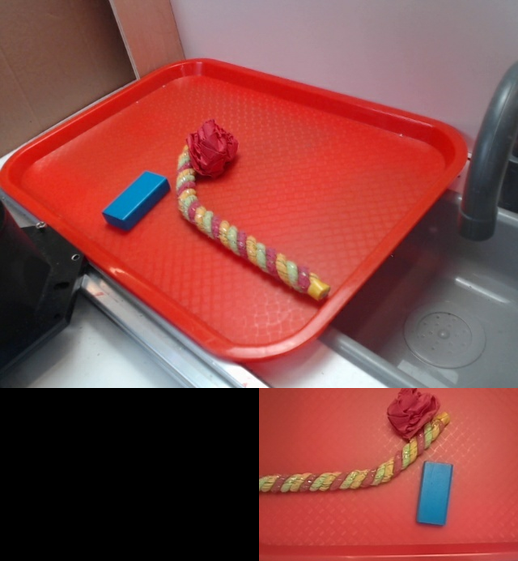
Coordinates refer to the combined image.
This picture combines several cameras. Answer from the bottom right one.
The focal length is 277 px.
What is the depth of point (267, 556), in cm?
26.1
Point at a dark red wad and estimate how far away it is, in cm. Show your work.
Position in the image: (413, 411)
Edges: (393, 426), (426, 393)
Size in the image = sqrt((426 - 393)^2 + (426 - 393)^2) = 47 px
Physical size: about 4.5 cm
Distance = focal length * physical size / size in the image = 277 * 4.5 / 47 = 26.5 cm
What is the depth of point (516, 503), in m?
0.280
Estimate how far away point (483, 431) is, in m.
0.283
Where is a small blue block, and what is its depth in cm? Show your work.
Position in the image: (434, 494)
Edges: (430, 524), (438, 462)
Size in the image = sqrt((438 - 430)^2 + (524 - 462)^2) = 63 px
Physical size: about 6.0 cm
Distance = focal length * physical size / size in the image = 277 * 6.0 / 63 = 26.4 cm
